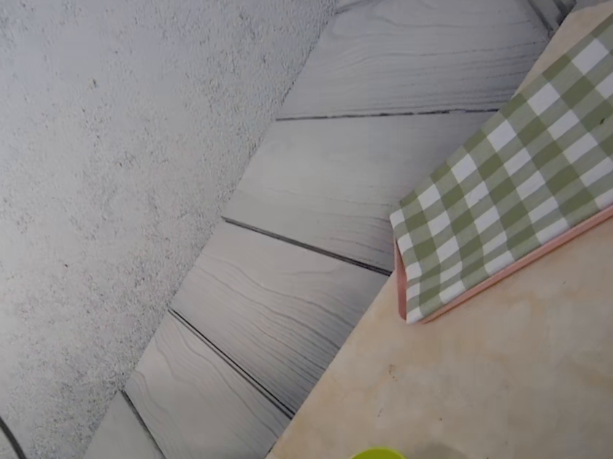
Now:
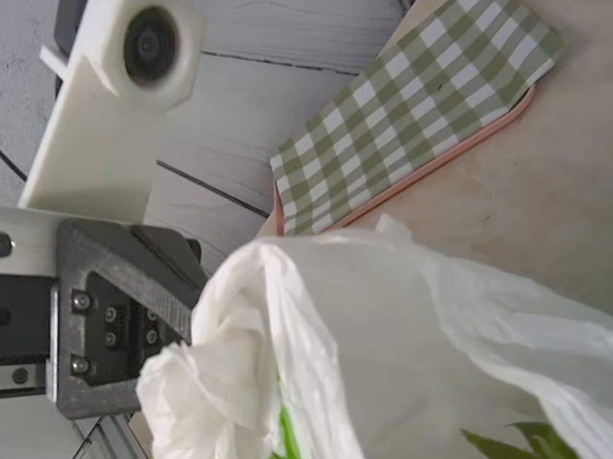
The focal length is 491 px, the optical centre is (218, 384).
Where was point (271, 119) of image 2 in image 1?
[392, 172]
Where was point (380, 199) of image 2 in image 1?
[526, 261]
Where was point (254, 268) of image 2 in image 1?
moved
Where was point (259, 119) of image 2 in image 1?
[376, 175]
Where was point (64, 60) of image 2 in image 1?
moved
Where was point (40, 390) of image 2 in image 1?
moved
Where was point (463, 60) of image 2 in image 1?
out of view
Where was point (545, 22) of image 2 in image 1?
out of view
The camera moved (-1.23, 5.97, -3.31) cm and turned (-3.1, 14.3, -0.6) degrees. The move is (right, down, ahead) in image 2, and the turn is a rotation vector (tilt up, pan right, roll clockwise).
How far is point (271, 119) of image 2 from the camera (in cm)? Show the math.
Match in image 1: (392, 172)
Lens distortion: small, but non-square pixels can throw off triangulation
Estimated depth ≈ 70.3 cm
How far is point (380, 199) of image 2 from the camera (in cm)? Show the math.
Match in image 1: (526, 261)
Lens distortion: small, but non-square pixels can throw off triangulation
Estimated depth ≈ 54.8 cm
